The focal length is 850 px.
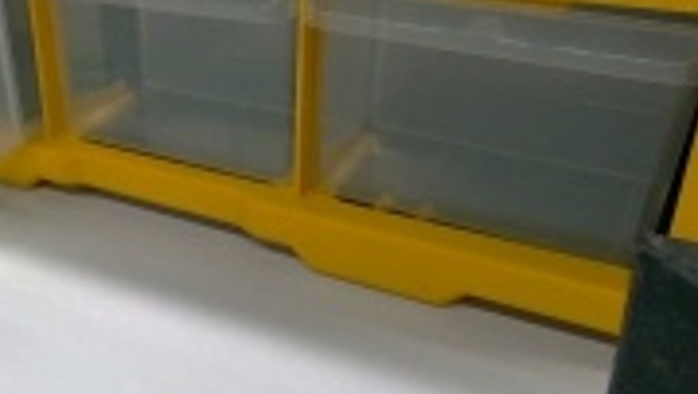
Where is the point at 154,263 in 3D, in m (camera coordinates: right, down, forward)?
(-0.075, 0.026, 0.320)

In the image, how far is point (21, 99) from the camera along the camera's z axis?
0.34m

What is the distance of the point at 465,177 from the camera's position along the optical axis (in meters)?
0.30

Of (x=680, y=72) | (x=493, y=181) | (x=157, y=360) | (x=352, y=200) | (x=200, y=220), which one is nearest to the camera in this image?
(x=680, y=72)

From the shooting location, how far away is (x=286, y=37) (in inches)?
11.78

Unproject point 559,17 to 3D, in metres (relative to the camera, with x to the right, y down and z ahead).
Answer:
(0.056, -0.050, 0.253)

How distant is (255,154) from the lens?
32.9cm

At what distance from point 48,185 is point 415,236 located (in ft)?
0.57

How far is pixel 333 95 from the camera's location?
0.30 metres

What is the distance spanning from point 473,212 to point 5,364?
16.4 cm

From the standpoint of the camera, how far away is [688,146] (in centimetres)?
26.5

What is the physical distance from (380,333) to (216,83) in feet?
0.37

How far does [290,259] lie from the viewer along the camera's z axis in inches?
12.83

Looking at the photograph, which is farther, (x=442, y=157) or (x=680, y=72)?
(x=442, y=157)

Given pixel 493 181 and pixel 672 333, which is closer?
pixel 672 333

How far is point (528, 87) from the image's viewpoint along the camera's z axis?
275 mm

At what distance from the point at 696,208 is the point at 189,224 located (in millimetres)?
181

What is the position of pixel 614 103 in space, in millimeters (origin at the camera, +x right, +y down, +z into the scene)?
(74, -27, 266)

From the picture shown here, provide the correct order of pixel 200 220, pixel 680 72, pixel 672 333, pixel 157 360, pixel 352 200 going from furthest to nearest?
pixel 200 220, pixel 352 200, pixel 157 360, pixel 680 72, pixel 672 333

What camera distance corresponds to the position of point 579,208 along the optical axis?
0.932ft

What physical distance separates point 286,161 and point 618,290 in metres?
0.12

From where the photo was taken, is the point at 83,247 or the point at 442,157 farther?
the point at 83,247

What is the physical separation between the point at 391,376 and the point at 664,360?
0.18 m
